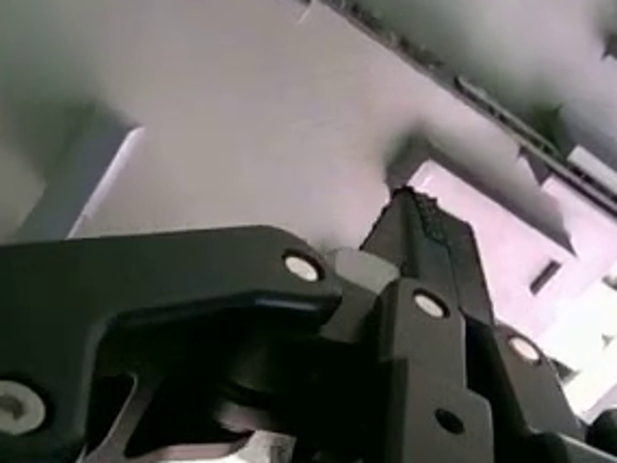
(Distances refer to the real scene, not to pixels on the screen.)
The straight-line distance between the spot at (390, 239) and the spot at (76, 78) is 12.3 cm.
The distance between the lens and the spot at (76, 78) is 24.0 cm.
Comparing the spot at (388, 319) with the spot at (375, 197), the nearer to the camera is the spot at (388, 319).
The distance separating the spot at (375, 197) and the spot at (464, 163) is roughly 2.8 cm.
